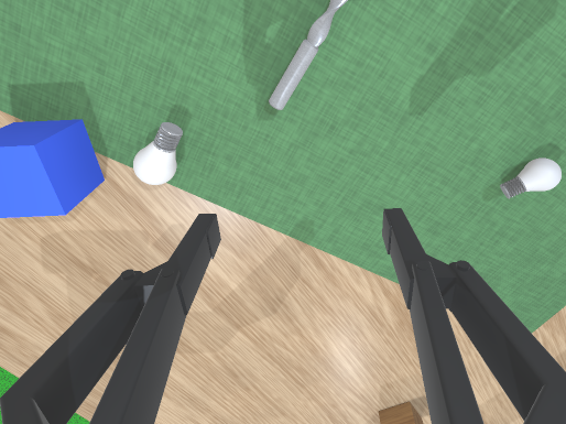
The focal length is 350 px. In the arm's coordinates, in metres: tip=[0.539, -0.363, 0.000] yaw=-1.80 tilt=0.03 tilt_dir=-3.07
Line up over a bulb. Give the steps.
Bulb: pixel (159, 156)
Spot straight below the gripper: (303, 161)
Error right in the picture ≈ -0.089 m
Error up in the picture ≈ 0.016 m
Picture right, in the arm's axes = (cos(yaw), sin(yaw)) = (cos(-1.80), sin(-1.80)) = (-0.227, -0.974)
Picture up, in the arm's axes = (-sin(yaw), cos(yaw)) = (0.974, -0.227)
Move = error right × picture right + error up × picture up = -0.089 × (-0.227, -0.974) + 0.016 × (0.974, -0.227) = (0.036, 0.083) m
New position = tip + move = (0.539, -0.363) + (0.036, 0.083) = (0.575, -0.280) m
Distance to move = √(0.036² + 0.083²) = 0.090 m
Lined up to begin with (within 0.02 m)? 0.090 ≥ 0.02, so no
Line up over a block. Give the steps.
Block: pixel (31, 167)
Spot straight below the gripper: (303, 161)
Error right in the picture ≈ -0.149 m
Error up in the picture ≈ 0.022 m
Picture right, in the arm's axes = (cos(yaw), sin(yaw)) = (cos(-1.80), sin(-1.80)) = (-0.227, -0.974)
Picture up, in the arm's axes = (-sin(yaw), cos(yaw)) = (0.974, -0.227)
Move = error right × picture right + error up × picture up = -0.149 × (-0.227, -0.974) + 0.022 × (0.974, -0.227) = (0.055, 0.140) m
New position = tip + move = (0.539, -0.363) + (0.055, 0.140) = (0.594, -0.223) m
Distance to move = √(0.055² + 0.140²) = 0.150 m
Lined up to begin with (within 0.02 m)? 0.150 ≥ 0.02, so no
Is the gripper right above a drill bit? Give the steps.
Drill bit: pixel (318, 32)
Spot straight below the gripper: (303, 161)
Error right in the picture ≈ 0.012 m
Error up in the picture ≈ 0.083 m
Picture right, in the arm's axes = (cos(yaw), sin(yaw)) = (cos(-1.80), sin(-1.80)) = (-0.227, -0.974)
Picture up, in the arm's axes = (-sin(yaw), cos(yaw)) = (0.974, -0.227)
Move = error right × picture right + error up × picture up = 0.012 × (-0.227, -0.974) + 0.083 × (0.974, -0.227) = (0.078, -0.031) m
New position = tip + move = (0.539, -0.363) + (0.078, -0.031) = (0.617, -0.394) m
Distance to move = √(0.078² + (-0.031)²) = 0.084 m
Lined up (within 0.02 m)? 0.084 ≥ 0.02, so no
